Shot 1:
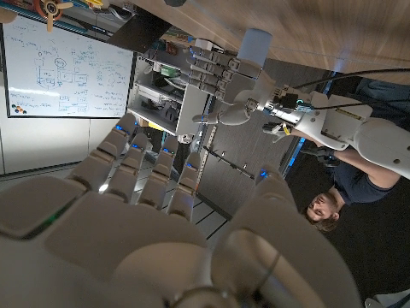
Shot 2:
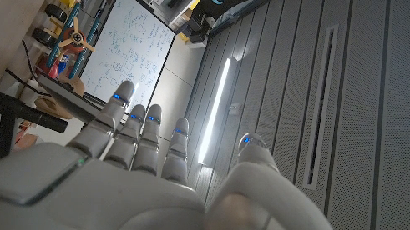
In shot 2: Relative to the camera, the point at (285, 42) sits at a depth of 6.4 feet.
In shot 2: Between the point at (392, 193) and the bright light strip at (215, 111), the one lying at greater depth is the bright light strip at (215, 111).
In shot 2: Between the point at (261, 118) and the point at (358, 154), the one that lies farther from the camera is the point at (261, 118).
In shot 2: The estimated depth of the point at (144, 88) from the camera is 6.9 feet.
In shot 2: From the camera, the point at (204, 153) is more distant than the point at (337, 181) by 2.5 feet.
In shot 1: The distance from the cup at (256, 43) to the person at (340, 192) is 4.2 feet.
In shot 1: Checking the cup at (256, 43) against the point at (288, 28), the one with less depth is the point at (288, 28).
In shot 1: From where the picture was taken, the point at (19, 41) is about 4.5 feet away.
